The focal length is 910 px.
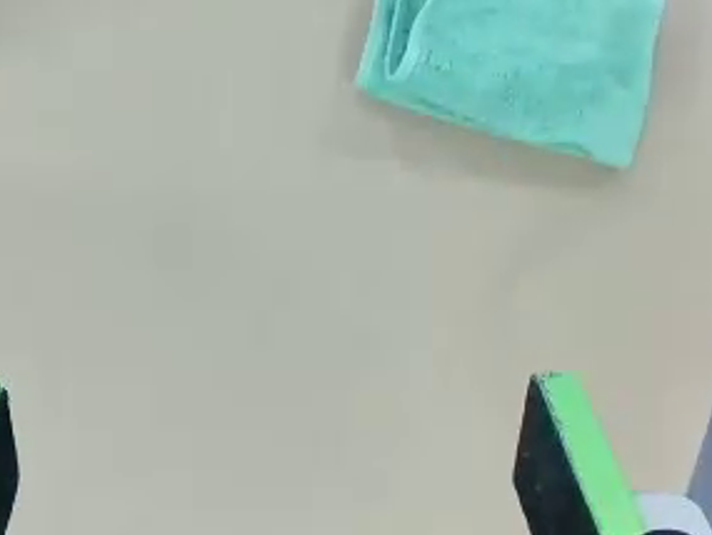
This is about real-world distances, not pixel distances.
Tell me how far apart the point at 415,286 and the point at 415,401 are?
0.229 feet

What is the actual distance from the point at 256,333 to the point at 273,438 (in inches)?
2.59

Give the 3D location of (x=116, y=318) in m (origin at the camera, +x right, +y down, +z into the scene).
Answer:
(-0.148, 0.033, 0.548)

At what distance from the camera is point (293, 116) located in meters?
0.55

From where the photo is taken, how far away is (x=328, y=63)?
546 mm

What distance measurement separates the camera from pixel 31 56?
0.55 metres

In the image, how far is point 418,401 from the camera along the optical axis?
548 mm

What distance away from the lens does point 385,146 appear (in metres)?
0.55

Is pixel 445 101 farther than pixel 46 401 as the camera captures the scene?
No

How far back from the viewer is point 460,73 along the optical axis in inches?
19.89

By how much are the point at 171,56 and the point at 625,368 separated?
344 millimetres

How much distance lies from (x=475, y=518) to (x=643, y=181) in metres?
0.23

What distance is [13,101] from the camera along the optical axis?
54.7 centimetres

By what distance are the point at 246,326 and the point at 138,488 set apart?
0.411 feet

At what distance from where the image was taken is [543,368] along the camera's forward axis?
0.55m

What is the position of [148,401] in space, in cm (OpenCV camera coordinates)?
(-12.7, 8.4, 54.9)

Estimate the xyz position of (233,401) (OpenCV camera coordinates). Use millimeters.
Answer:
(-74, 83, 549)

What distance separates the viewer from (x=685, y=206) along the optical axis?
54.6 cm

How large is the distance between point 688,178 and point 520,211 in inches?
4.38
